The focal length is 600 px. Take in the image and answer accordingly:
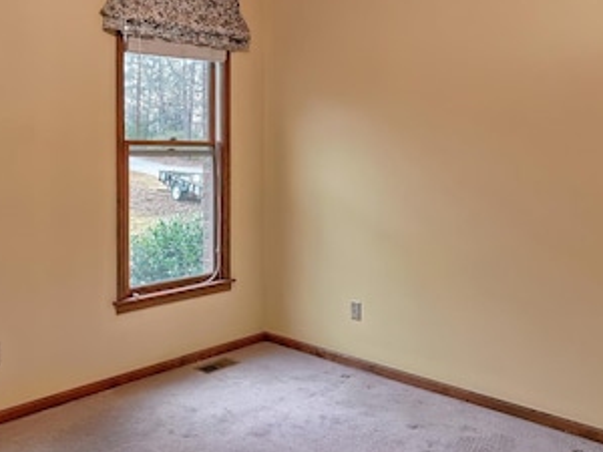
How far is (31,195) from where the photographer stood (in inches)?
115

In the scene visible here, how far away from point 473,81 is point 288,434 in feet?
6.65

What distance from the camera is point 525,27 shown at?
3.05 metres

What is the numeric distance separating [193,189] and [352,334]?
4.46 feet

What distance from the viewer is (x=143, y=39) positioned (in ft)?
11.0

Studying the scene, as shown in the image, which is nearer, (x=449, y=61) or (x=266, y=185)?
(x=449, y=61)

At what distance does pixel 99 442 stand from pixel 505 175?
2.37m

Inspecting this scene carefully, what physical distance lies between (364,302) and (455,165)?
1.01 m

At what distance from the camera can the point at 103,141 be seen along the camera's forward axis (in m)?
3.23

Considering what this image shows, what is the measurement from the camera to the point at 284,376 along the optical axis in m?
3.66

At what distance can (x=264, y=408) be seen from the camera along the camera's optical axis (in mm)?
3199

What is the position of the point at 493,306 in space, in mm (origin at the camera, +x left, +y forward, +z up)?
(-968, 3288, -402)

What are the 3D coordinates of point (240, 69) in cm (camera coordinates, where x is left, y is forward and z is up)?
(43, 401, 108)

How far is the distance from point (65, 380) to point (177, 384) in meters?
0.63

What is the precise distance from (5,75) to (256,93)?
5.94 ft

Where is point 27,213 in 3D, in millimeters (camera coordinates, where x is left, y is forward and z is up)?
(1410, 2918, 61)

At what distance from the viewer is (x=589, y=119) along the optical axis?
2.91 meters

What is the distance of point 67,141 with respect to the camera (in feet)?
10.0

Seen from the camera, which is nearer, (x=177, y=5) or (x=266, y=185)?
(x=177, y=5)

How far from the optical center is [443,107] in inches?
132

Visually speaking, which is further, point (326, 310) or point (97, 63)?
point (326, 310)
